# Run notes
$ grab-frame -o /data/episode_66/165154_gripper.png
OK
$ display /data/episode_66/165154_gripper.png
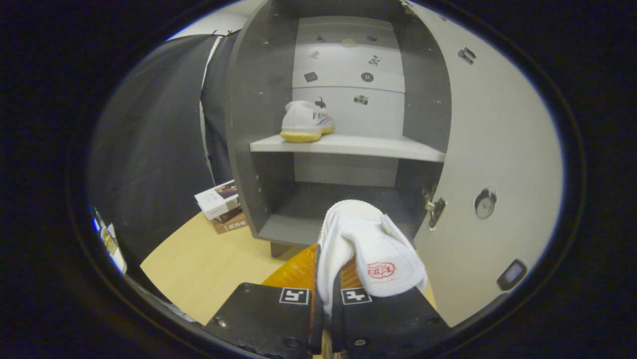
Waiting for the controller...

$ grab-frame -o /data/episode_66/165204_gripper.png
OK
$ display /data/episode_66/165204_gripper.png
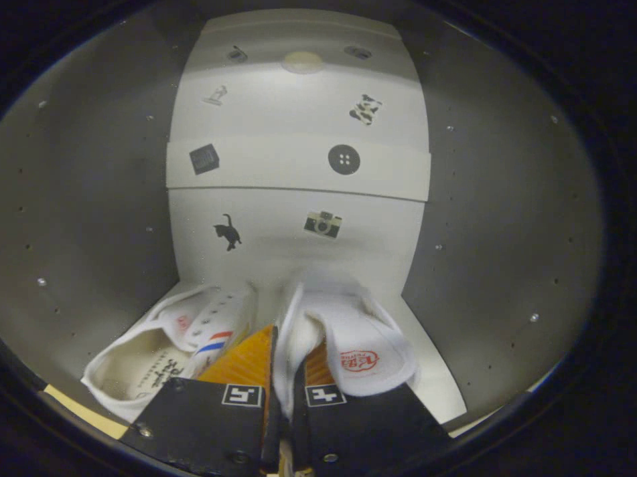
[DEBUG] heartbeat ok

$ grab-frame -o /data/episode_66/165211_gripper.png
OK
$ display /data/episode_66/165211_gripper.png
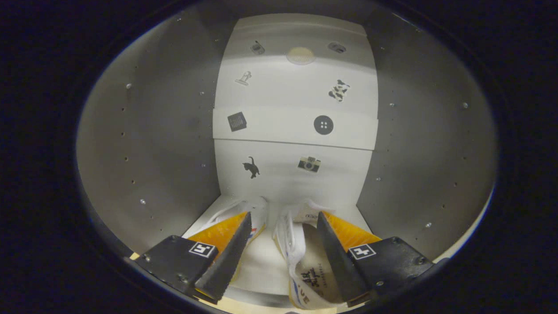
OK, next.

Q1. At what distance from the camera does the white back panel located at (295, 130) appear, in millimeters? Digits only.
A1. 267

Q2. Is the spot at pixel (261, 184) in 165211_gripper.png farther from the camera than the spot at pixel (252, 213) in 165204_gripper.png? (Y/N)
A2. Y

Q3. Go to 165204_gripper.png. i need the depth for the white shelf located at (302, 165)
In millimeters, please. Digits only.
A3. 241

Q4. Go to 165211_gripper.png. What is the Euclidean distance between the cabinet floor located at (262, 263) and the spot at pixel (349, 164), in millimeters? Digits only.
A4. 261

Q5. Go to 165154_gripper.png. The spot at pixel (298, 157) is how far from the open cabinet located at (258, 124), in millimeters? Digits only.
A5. 250

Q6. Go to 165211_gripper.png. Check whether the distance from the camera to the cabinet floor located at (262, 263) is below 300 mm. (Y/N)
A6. Y

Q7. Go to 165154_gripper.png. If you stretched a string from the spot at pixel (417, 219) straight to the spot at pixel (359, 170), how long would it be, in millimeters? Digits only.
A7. 271

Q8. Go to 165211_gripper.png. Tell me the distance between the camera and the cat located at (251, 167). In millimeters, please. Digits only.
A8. 299

